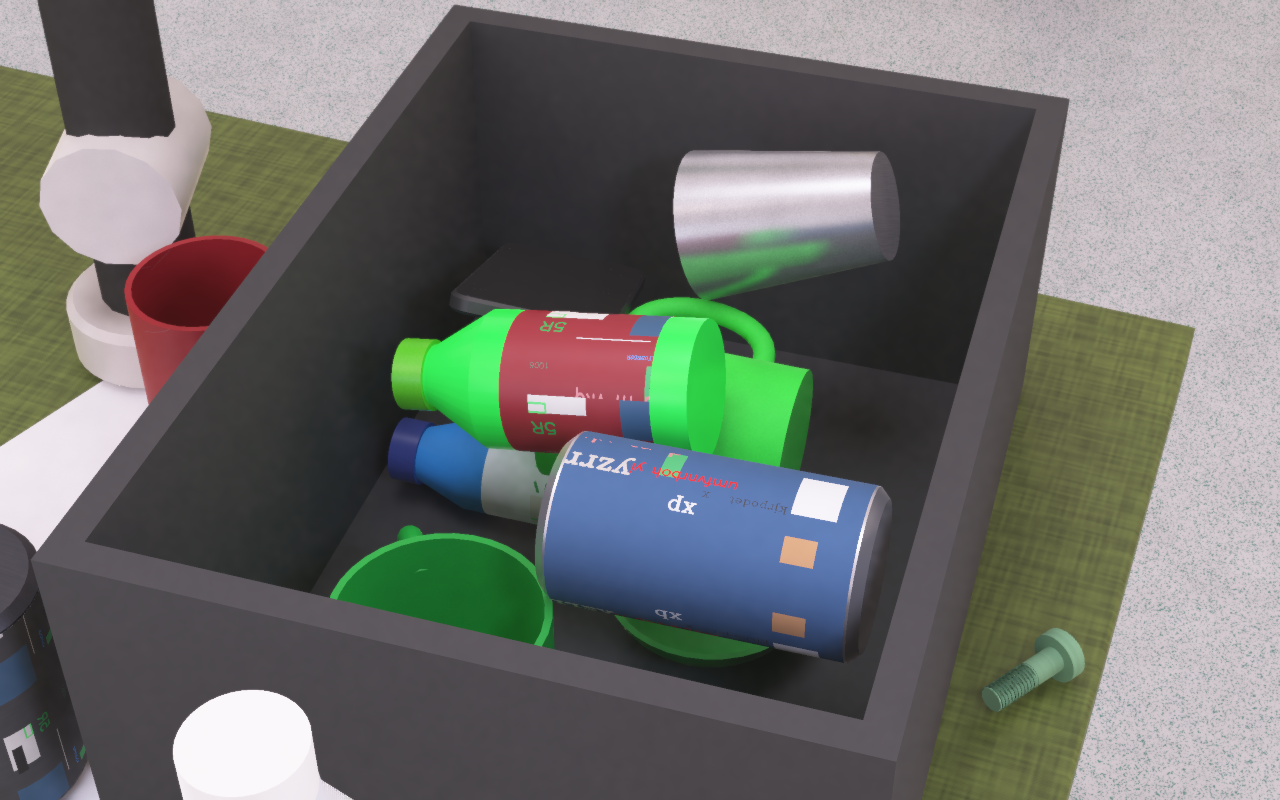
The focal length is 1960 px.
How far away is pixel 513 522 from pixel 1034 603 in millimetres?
243

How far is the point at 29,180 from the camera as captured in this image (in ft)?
3.764

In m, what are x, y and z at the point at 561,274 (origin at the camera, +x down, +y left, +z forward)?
(-0.059, 0.037, 0.922)

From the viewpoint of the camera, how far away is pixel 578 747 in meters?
0.644

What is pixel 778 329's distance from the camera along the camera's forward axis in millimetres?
1011

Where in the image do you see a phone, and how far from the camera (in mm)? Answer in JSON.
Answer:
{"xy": [547, 283], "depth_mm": 894}

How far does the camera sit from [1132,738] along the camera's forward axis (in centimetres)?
163.2

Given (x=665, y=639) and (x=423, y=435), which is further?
(x=423, y=435)

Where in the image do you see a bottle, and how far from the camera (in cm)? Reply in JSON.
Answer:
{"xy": [570, 379], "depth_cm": 77.2}

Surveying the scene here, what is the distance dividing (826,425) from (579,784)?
357 mm

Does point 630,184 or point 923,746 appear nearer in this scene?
point 923,746

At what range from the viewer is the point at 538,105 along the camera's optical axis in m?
0.967

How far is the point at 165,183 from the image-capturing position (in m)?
0.923

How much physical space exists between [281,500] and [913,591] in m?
0.304

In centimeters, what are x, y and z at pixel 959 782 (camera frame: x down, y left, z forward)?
(15.8, -13.2, 81.0)

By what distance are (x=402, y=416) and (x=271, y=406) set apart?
0.521 ft

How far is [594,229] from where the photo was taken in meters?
1.005

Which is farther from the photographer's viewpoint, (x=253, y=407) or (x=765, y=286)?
(x=765, y=286)

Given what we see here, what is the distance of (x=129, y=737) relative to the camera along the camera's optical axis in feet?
2.363
